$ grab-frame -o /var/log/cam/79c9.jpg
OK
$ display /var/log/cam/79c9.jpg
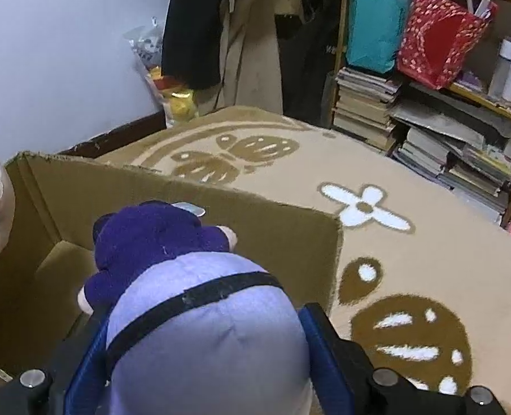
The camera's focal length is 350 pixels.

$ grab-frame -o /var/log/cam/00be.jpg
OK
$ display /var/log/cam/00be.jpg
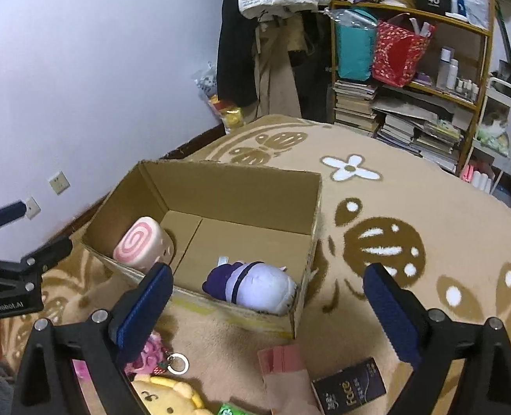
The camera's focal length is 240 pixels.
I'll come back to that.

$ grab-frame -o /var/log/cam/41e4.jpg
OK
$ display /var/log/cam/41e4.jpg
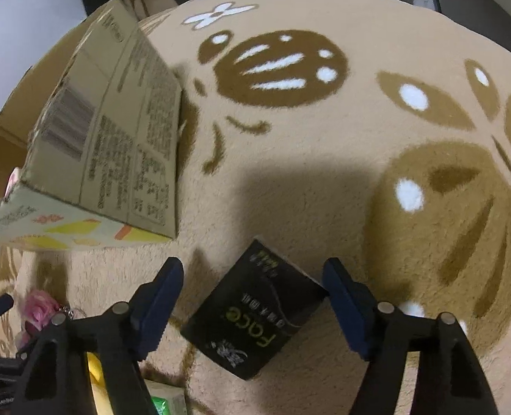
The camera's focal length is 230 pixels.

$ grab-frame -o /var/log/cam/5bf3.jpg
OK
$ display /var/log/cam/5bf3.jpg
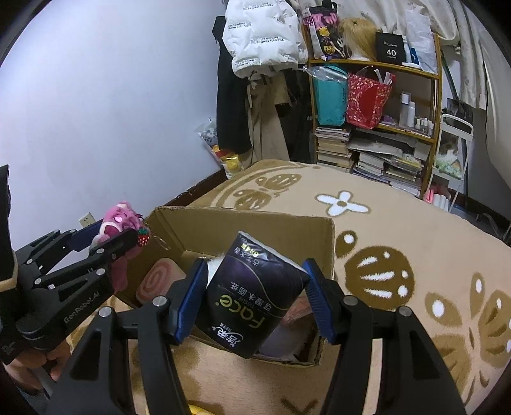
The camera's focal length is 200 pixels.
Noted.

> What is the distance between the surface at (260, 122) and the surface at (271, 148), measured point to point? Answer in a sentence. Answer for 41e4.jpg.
As the crow flies, the surface at (260, 122) to the surface at (271, 148) is 25 millimeters.
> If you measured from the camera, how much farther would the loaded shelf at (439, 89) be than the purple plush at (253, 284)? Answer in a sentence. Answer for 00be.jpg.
The difference in camera distance, the loaded shelf at (439, 89) minus the purple plush at (253, 284), is 462 millimeters.
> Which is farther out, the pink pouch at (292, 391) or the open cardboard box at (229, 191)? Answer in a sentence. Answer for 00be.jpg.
Comparing the pink pouch at (292, 391) with the open cardboard box at (229, 191), the object at greater depth is the open cardboard box.
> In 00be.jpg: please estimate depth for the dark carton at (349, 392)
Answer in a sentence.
The dark carton at (349, 392) is at a depth of 162 millimeters.
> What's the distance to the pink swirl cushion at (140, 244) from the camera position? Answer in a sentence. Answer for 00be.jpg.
The camera is separated from the pink swirl cushion at (140, 244) by 274 millimeters.
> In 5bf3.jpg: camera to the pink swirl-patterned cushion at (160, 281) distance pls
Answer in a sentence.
The distance from the camera to the pink swirl-patterned cushion at (160, 281) is 230 millimeters.
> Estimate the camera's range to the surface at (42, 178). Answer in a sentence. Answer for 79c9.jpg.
The distance from the camera to the surface at (42, 178) comes out to 242 millimeters.
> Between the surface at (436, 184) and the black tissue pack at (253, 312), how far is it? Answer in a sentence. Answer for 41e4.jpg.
The distance separating the black tissue pack at (253, 312) and the surface at (436, 184) is roughly 136 millimeters.
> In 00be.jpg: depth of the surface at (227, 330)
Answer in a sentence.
The range from the camera to the surface at (227, 330) is 250 millimeters.
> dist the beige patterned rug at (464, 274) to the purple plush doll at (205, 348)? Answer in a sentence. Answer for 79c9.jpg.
In the real scene, the beige patterned rug at (464, 274) and the purple plush doll at (205, 348) are separated by 330 millimeters, point to point.
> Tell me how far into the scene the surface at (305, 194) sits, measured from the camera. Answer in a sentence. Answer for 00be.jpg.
The distance from the camera to the surface at (305, 194) is 253 millimeters.
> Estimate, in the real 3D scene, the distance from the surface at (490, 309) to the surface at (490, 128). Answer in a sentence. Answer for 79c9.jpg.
The surface at (490, 309) and the surface at (490, 128) sit about 840 millimeters from each other.
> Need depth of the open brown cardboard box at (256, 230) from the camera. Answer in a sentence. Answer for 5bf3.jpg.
From where the picture was taken, the open brown cardboard box at (256, 230) is about 241 millimeters away.
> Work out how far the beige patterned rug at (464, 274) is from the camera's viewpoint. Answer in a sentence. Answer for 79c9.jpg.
The camera is separated from the beige patterned rug at (464, 274) by 312 millimeters.
